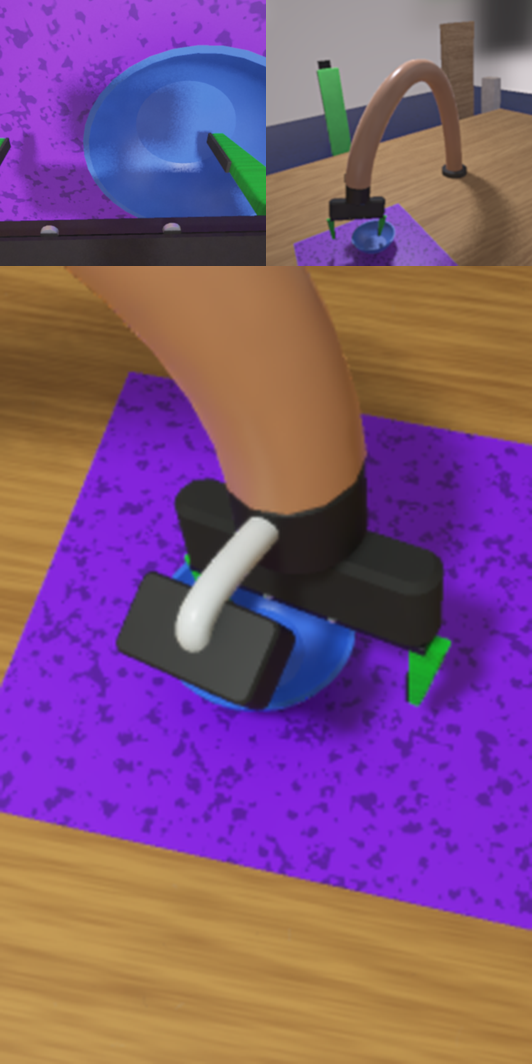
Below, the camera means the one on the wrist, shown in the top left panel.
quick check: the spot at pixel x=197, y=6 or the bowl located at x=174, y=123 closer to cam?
the spot at pixel x=197, y=6
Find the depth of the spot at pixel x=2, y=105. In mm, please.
roughly 155 millimeters
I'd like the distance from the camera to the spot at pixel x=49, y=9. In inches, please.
roughly 4.8 inches
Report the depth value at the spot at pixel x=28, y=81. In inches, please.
roughly 5.7 inches
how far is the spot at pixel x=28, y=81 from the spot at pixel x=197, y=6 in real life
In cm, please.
roughly 10.2 centimeters
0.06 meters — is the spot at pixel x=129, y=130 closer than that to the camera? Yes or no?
no
